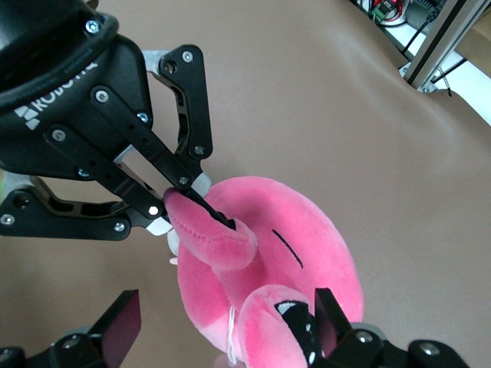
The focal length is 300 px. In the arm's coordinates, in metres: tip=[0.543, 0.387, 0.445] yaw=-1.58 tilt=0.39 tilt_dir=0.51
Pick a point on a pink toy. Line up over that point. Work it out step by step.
Pink toy: at (249, 279)
Spot straight below the gripper: (242, 285)
Gap right in the image ≈ 0.005 m
Gap up in the image ≈ 0.003 m
Image right, in the arm's axes = (cos(yaw), sin(yaw)) = (cos(-1.58), sin(-1.58)) = (-0.009, -1.000)
Image up, in the arm's axes = (-sin(yaw), cos(yaw)) = (1.000, -0.009)
Move = gap right × image right + gap up × image up = 0.005 × (-0.009, -1.000) + 0.003 × (1.000, -0.009) = (0.003, -0.005) m
Target = tip + move = (0.543, 0.387) + (0.003, -0.005) = (0.546, 0.382) m
Length of the move = √(0.003² + (-0.005)²) = 0.006 m
Lined up to begin with (within 0.02 m)? 0.006 < 0.02, so yes
